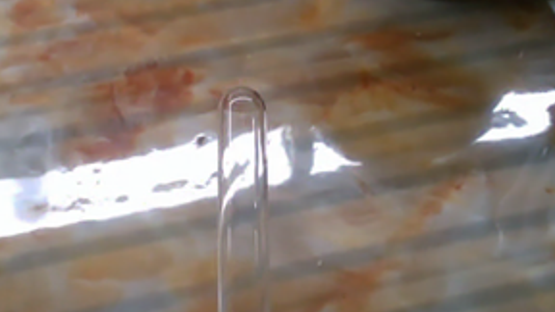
From the lens, the test tube near <239, 218> is about 50.1 cm away.
The camera is separated from point <440, 20> by 59.1 cm.
Point <236, 237> appears at a camera distance of 49.7 cm.
